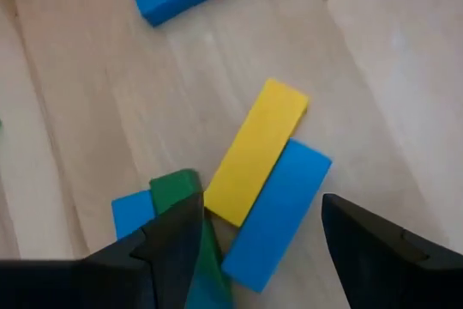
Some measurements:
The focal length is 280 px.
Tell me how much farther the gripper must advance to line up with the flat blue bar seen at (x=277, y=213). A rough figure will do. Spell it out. twenty-two millimetres
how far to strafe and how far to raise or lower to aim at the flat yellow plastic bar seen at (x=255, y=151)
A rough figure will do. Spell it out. one millimetre to the left, then eight millimetres up
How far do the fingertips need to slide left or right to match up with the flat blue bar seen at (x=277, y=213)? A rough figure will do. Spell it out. nine millimetres to the right
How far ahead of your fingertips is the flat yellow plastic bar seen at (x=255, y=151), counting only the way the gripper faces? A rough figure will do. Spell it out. thirty-six millimetres
